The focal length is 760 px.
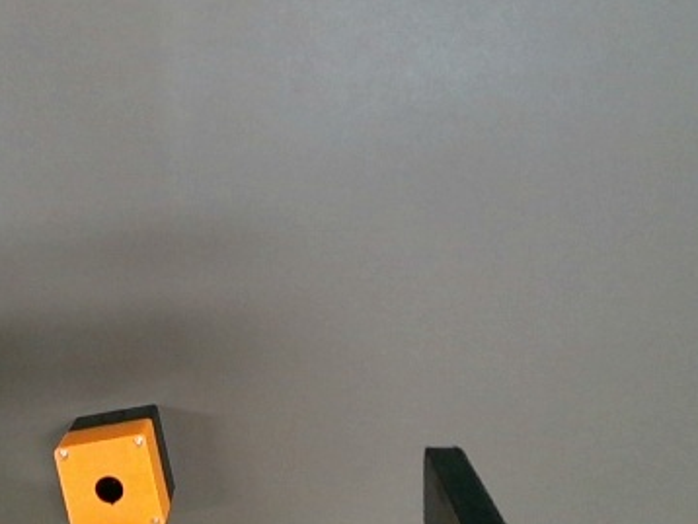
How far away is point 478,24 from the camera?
59.1cm

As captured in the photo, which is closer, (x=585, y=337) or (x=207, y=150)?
(x=207, y=150)

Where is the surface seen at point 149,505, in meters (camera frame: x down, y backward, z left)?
(0.187, -0.586, 0.155)

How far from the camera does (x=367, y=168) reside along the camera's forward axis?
0.60 metres

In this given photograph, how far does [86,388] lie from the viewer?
2.031ft

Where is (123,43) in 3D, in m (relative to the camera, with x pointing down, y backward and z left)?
(-0.173, -0.568, 0.178)

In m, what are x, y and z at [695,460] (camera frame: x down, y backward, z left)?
(0.161, -0.676, -0.280)

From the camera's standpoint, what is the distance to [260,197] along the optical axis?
1.975ft

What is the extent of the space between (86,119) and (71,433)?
25.3 cm

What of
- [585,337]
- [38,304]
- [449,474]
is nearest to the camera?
[449,474]

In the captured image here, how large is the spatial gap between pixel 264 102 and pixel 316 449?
0.952 ft

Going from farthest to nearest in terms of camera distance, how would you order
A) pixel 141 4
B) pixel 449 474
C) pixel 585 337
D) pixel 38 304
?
pixel 585 337 → pixel 38 304 → pixel 141 4 → pixel 449 474

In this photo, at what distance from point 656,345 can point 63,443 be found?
0.48 meters

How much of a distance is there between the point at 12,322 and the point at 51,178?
12.6cm

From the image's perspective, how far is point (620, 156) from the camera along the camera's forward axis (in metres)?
0.62

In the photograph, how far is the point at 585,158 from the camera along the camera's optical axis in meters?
0.62

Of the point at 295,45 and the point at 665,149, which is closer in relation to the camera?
the point at 295,45

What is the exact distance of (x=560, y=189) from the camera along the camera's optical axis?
0.62 metres

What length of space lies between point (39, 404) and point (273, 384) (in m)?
0.20

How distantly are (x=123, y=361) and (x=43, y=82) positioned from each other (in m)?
0.24

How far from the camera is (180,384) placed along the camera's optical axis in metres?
0.63

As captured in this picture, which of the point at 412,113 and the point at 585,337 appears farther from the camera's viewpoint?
the point at 585,337

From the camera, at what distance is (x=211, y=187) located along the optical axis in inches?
23.50
